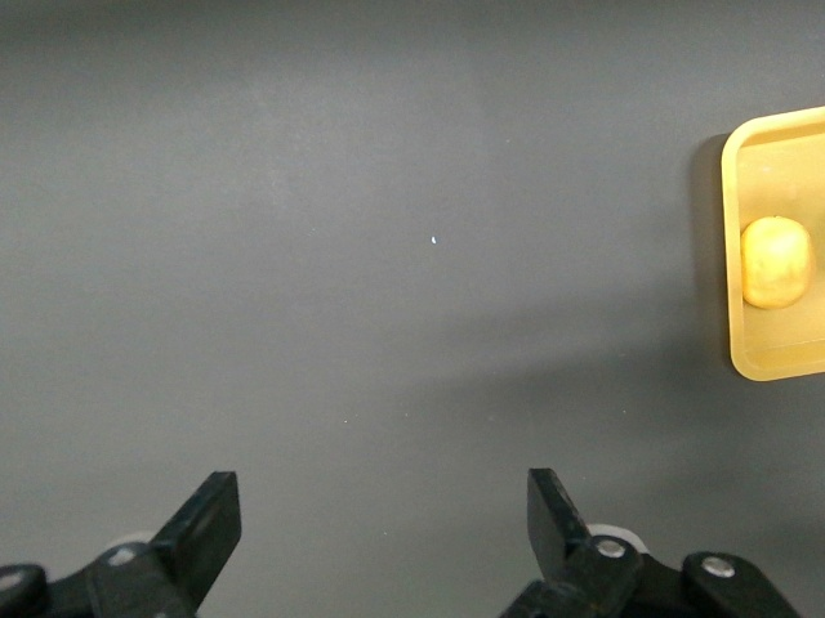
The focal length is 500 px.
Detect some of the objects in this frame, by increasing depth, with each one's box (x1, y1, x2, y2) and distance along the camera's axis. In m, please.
1. yellow lemon: [741, 216, 815, 309], 0.464 m
2. yellow plastic tray: [722, 107, 825, 381], 0.497 m

